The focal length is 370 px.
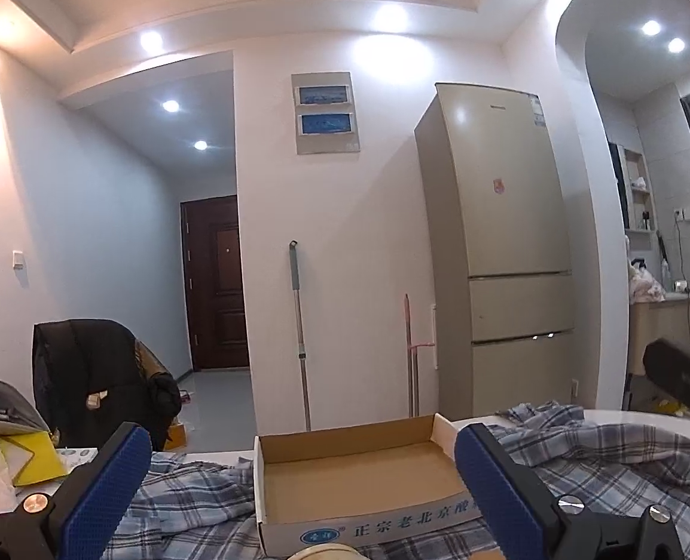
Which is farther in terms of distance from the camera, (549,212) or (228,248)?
(228,248)

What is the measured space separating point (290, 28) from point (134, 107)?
1381mm

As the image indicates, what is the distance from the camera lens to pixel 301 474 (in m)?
0.378

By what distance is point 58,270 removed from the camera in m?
1.790

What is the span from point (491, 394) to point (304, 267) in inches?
40.62

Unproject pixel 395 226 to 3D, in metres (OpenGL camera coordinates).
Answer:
(0.253, 0.268, -1.813)

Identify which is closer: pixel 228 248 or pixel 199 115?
pixel 199 115

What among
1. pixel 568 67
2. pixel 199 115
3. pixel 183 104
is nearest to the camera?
pixel 568 67

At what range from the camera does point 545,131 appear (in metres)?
1.374

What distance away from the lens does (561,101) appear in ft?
5.059

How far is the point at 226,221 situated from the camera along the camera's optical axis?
169.94 inches

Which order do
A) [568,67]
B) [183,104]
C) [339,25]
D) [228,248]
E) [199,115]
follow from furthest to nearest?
[228,248] > [199,115] > [183,104] > [339,25] > [568,67]

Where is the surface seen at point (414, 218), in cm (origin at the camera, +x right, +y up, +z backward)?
(35.0, 31.1, -182.2)

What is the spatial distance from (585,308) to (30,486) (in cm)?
205.6

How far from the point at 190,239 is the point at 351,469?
14.459 ft

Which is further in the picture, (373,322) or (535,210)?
(373,322)

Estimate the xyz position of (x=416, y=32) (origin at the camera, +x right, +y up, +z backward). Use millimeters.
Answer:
(478, 1527, -1858)

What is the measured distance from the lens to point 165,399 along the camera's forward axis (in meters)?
1.293

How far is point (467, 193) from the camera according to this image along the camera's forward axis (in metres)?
1.344

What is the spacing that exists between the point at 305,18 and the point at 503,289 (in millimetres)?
1747

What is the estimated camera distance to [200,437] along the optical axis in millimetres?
2154

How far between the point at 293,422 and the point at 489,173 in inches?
57.47

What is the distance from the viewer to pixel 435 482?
35.0 centimetres
